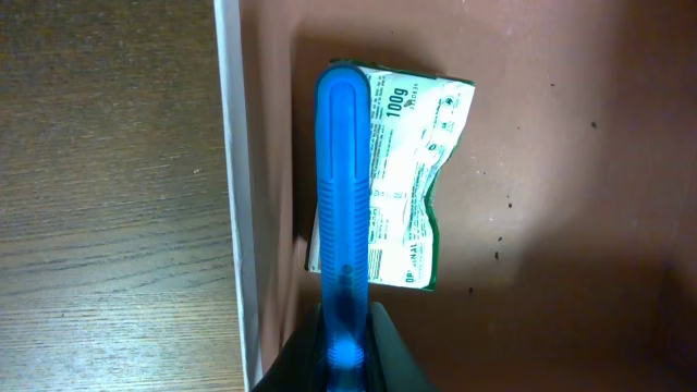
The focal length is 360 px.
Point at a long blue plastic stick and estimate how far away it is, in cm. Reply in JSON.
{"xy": [342, 94], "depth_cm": 6.3}
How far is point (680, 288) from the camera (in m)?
0.171
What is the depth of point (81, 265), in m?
0.177
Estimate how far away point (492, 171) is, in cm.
16.6
